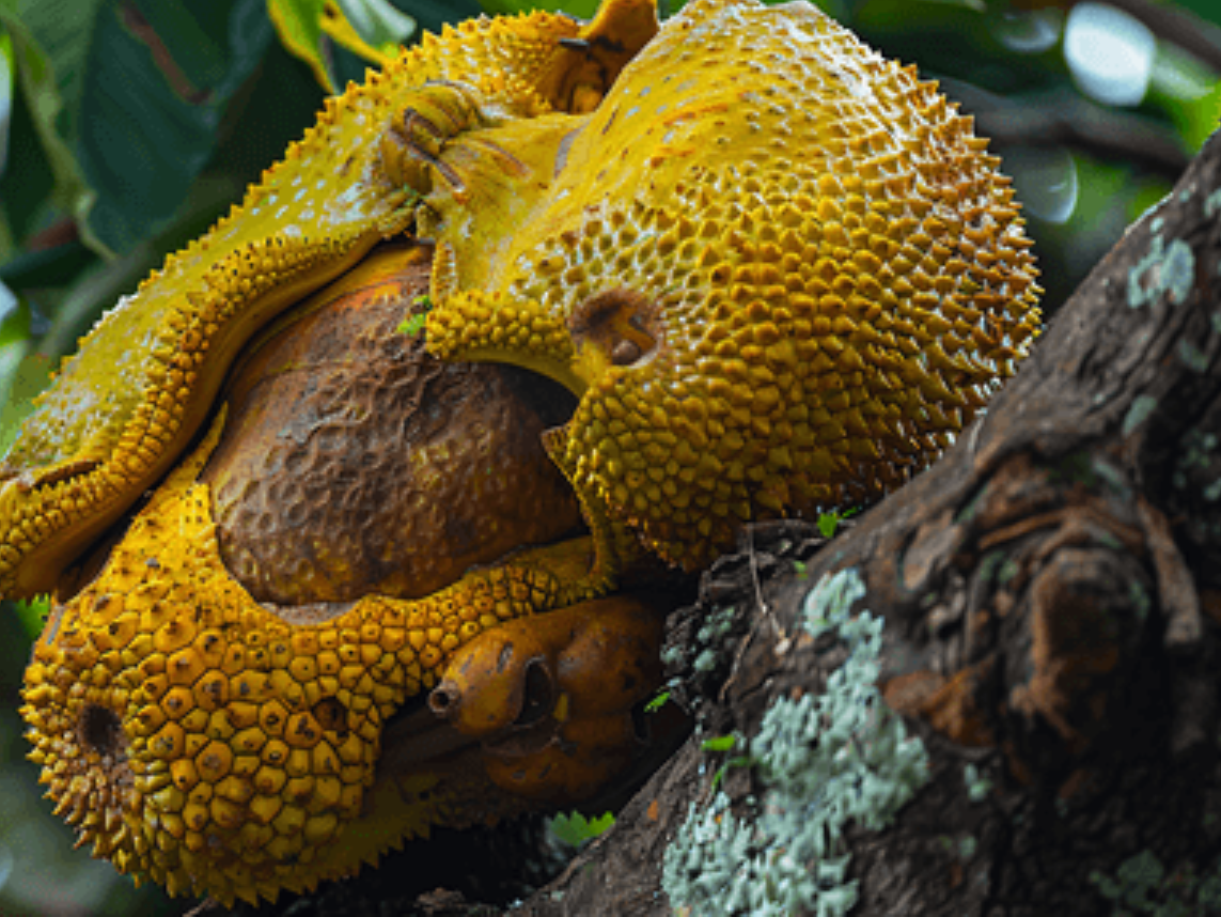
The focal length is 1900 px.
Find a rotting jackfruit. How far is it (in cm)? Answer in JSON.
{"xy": [536, 248], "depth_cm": 67.2}
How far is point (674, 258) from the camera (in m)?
0.640
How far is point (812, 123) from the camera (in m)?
0.657
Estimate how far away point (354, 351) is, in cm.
71.6
